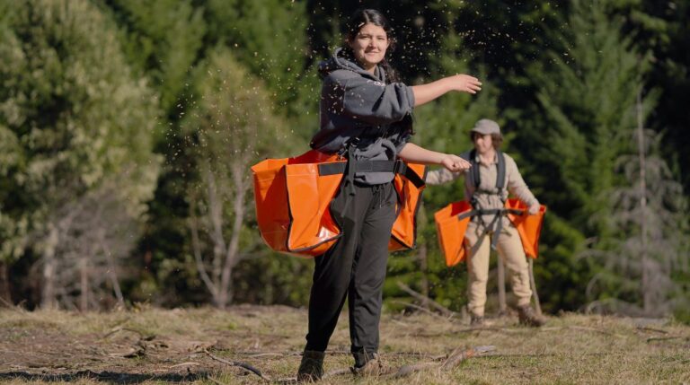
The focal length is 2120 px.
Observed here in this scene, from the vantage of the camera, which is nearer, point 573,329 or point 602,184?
point 573,329

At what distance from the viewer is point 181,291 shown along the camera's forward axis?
250 feet

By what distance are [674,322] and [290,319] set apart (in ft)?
11.4

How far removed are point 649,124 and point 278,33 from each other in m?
13.5

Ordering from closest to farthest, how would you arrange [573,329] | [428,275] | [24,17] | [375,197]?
[375,197]
[573,329]
[428,275]
[24,17]

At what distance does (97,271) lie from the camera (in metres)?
72.7

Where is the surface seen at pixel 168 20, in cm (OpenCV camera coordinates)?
(-645, -630, 7736)

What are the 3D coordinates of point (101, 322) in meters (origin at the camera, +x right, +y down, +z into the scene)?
(-1.88, 1.01, 16.40)

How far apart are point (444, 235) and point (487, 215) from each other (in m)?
0.40

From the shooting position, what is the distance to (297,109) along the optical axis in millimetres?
54795

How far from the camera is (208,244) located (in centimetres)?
7497

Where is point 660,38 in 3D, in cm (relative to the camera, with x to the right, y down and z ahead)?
(1052, -515, 7048)

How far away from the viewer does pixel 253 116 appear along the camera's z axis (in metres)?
64.5

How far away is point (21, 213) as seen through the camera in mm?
66845

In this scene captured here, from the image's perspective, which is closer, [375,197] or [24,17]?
[375,197]

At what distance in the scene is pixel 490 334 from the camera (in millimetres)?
15802

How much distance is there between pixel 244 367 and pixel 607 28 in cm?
5902

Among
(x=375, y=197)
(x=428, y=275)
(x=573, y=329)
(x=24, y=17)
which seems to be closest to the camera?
(x=375, y=197)

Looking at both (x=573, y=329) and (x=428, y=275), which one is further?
(x=428, y=275)

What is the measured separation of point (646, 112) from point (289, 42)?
14471mm

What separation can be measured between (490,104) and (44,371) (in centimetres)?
4786

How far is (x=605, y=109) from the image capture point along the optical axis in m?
71.3

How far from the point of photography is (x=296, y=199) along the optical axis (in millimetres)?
9620
